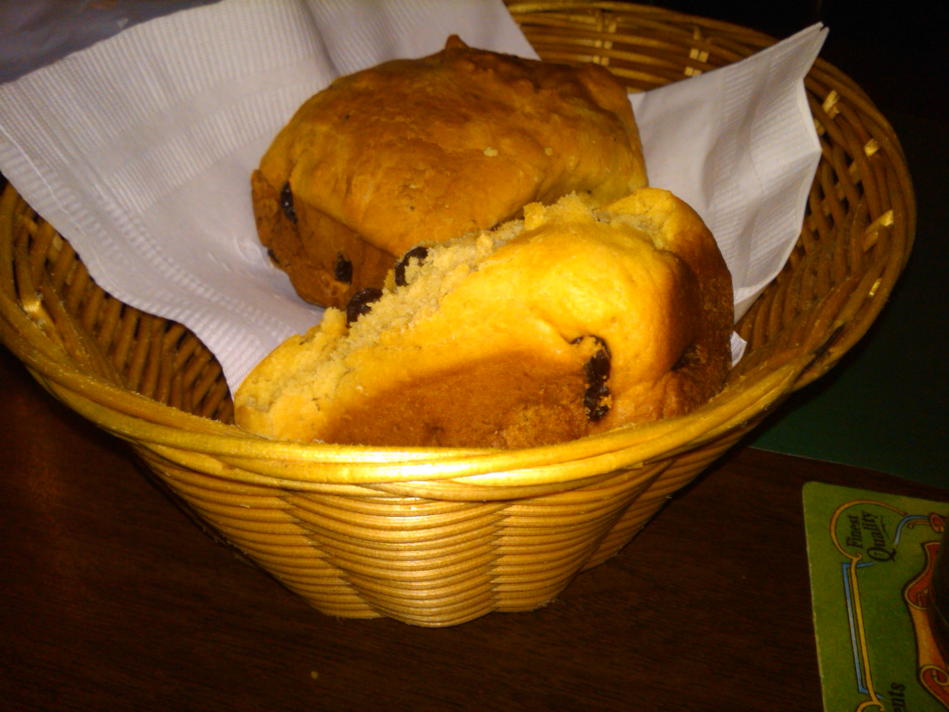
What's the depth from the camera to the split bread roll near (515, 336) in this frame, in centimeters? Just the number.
21.0
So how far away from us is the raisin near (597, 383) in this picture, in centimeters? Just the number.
21.5
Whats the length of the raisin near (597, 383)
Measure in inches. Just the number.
0.7
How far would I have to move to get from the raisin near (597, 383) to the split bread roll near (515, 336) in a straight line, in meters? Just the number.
0.021
